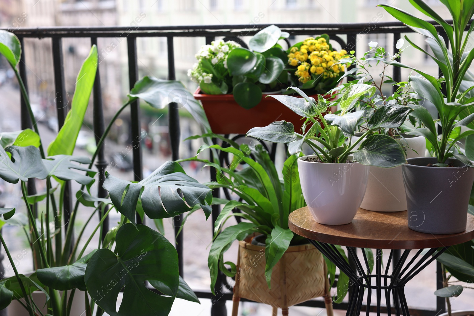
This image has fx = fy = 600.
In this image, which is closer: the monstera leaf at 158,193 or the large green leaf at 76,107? the monstera leaf
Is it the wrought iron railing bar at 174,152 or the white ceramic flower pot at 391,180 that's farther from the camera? the wrought iron railing bar
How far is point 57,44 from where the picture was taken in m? 1.84 metres
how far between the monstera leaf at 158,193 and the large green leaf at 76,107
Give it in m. 0.54 metres
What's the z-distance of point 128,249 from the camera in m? 1.33 metres
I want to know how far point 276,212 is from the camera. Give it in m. 1.56 metres
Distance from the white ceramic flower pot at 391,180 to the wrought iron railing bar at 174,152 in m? 0.71 metres
